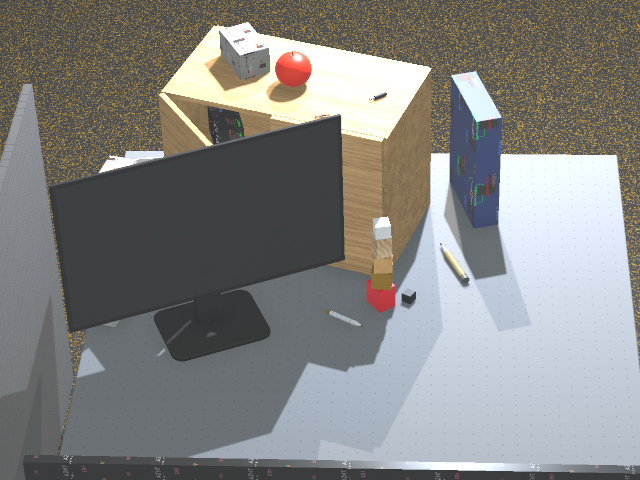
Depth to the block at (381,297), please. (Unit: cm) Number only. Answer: 426
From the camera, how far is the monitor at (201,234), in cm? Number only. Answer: 410
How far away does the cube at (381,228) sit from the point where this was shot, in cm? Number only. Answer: 416
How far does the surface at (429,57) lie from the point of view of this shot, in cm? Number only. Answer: 643
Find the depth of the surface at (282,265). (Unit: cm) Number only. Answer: 423
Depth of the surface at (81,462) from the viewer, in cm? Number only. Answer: 367
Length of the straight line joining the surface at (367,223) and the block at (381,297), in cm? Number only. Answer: 16
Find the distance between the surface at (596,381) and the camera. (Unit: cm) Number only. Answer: 410
